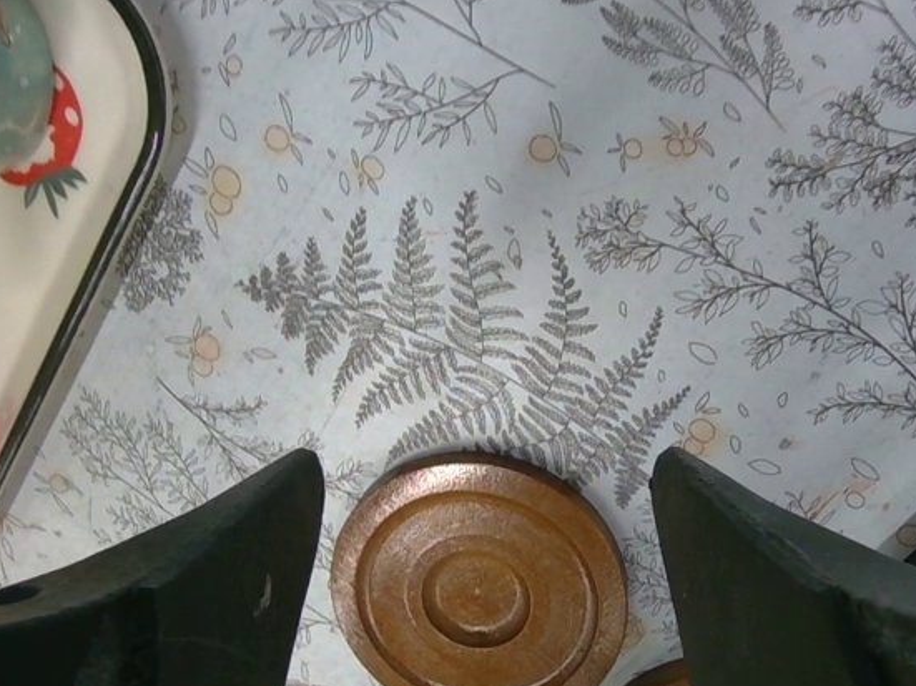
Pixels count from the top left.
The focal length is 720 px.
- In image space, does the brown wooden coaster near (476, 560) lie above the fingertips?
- No.
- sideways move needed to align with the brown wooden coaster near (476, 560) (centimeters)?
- About 0.4 centimeters to the left.
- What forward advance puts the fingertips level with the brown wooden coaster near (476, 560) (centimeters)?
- 3.4 centimeters more.
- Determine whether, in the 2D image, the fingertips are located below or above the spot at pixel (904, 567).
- In the 2D image, the fingertips are above the spot at pixel (904, 567).
